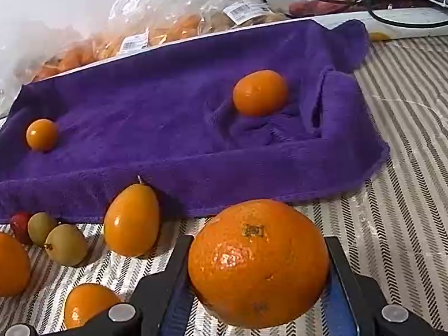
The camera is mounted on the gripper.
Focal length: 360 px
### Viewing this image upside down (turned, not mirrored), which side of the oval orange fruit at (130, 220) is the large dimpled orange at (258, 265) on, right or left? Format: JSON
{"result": "left"}

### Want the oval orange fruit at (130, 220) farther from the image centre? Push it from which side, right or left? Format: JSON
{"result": "right"}

